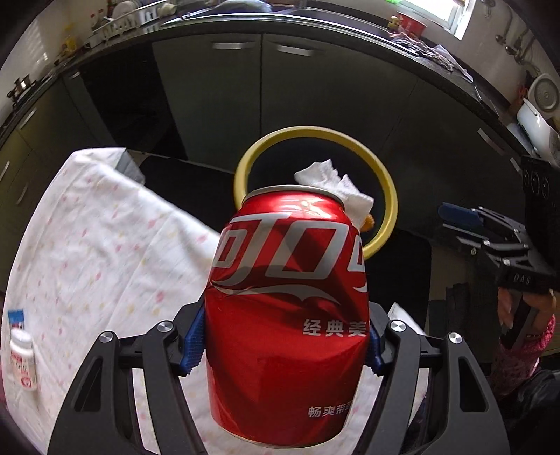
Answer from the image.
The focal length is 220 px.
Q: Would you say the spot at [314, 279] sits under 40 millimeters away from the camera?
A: no
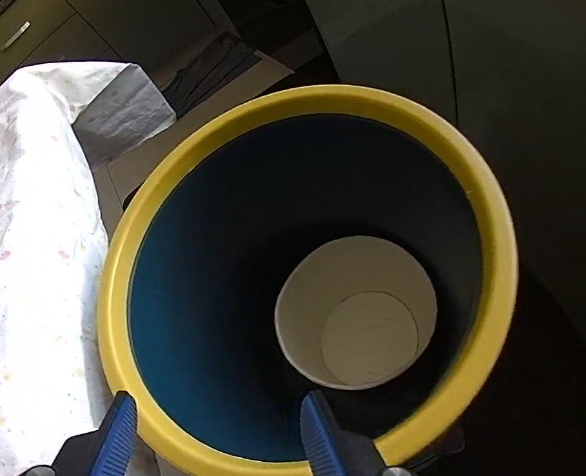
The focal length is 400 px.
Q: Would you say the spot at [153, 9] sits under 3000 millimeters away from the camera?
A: yes
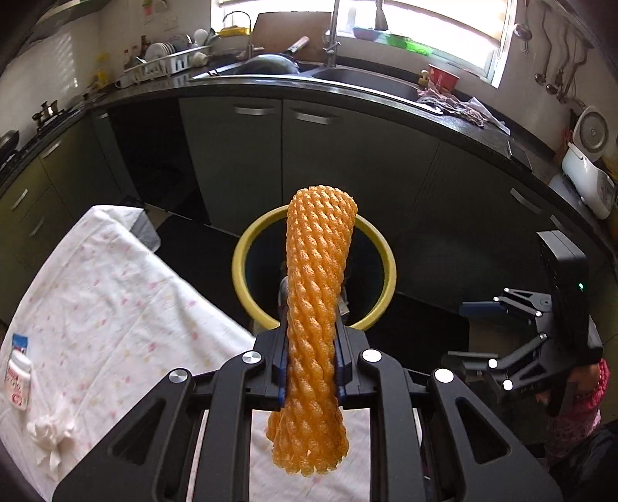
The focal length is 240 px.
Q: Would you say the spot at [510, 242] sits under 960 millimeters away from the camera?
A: yes
